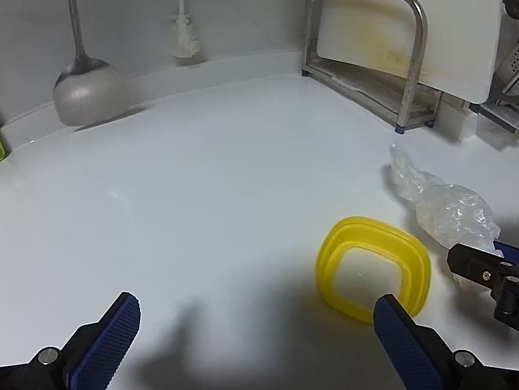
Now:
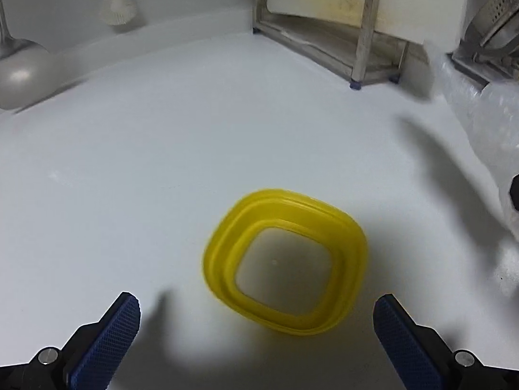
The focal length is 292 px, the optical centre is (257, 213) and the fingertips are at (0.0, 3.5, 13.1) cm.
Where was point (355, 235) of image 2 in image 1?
[420, 253]
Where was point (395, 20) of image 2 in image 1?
[433, 72]
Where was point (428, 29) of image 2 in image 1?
[462, 82]
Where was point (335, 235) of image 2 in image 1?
[404, 254]
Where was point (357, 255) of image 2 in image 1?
[421, 269]
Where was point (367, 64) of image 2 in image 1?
[410, 111]
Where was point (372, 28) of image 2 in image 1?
[416, 80]
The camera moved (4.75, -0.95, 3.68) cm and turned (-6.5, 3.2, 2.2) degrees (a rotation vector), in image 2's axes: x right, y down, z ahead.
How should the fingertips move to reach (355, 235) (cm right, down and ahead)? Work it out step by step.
In image 1: (420, 253)
Lens distortion: too large to triangulate
Depth ≈ 14.1 cm
Right of the camera ≈ 5.0 cm
Down from the camera ≈ 1.1 cm
From the fingertips = (right, down, depth) - fingertips = (5.0, 1.1, 14.1) - (0.0, 3.5, 13.1) = (5.0, -2.4, 1.0) cm
If I closed now, would that point be between the fingertips? no
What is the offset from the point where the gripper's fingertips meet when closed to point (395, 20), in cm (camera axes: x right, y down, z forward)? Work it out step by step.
In image 1: (433, 72)
Lens distortion: too large to triangulate
Depth ≈ 20.0 cm
Right of the camera ≈ 12.6 cm
Down from the camera ≈ -17.5 cm
From the fingertips = (right, down, depth) - fingertips = (12.6, -17.5, 20.0) - (0.0, 3.5, 13.1) = (12.6, -21.0, 6.9) cm
If I closed now, would that point be between the fingertips? no
